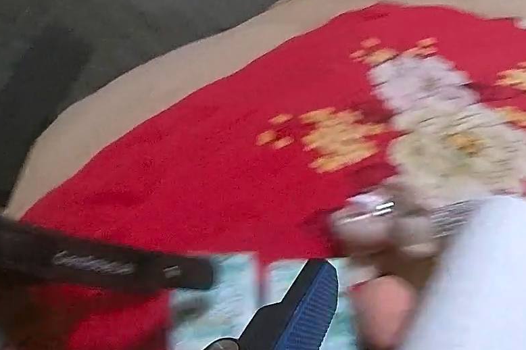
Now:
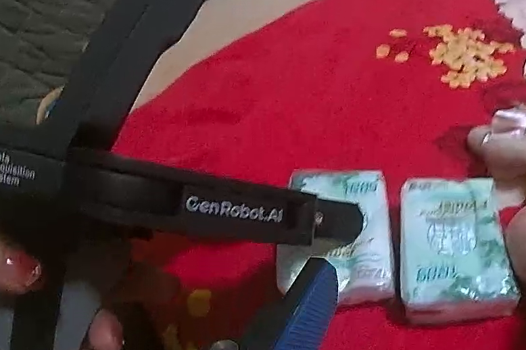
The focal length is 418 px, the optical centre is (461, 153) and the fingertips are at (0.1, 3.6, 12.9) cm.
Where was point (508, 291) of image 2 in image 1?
out of view
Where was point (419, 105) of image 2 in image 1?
[289, 191]
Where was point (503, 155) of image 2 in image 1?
[356, 236]
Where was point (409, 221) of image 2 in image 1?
[270, 298]
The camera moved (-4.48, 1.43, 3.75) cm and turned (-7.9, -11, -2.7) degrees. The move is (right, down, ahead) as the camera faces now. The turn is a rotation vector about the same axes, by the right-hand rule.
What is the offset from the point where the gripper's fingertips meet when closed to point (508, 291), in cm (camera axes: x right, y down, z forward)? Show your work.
In image 1: out of view, so can't triangulate
Depth by eye ~ 18.1 cm
Right of the camera ~ 2.1 cm
Down from the camera ~ 6.2 cm
From the fingertips = (right, down, depth) - fingertips = (2.1, 6.2, 18.1) - (0.1, 3.6, 12.9) = (2.0, 2.6, 5.2) cm
Between the fingers? no
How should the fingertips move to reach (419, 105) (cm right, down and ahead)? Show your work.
In image 1: (289, 191)
Lens distortion: too large to triangulate
Depth by eye ~ 31.3 cm
Right of the camera = (x - centre x) * depth / focal length = (419 - 461) * 31.3 / 418 = -3.1 cm
Down from the camera = (y - centre y) * depth / focal length = (105 - 153) * 31.3 / 418 = -3.6 cm
From the fingertips = (right, down, depth) - fingertips = (-3.1, -3.6, 31.3) - (0.1, 3.6, 12.9) = (-3.2, -7.2, 18.4) cm
Between the fingers? no
